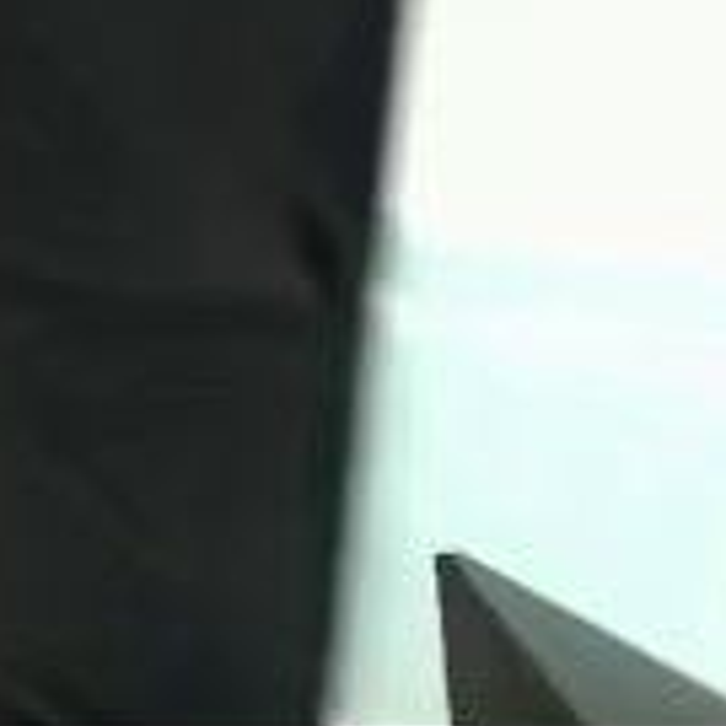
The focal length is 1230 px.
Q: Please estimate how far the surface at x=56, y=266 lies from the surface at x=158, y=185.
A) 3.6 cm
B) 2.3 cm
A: A
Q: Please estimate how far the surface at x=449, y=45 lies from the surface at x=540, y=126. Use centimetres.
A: 2.1 cm
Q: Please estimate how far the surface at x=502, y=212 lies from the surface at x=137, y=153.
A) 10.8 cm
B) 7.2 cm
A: B
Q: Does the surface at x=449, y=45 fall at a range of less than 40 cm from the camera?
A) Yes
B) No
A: A
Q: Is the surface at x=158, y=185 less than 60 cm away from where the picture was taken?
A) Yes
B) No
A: A
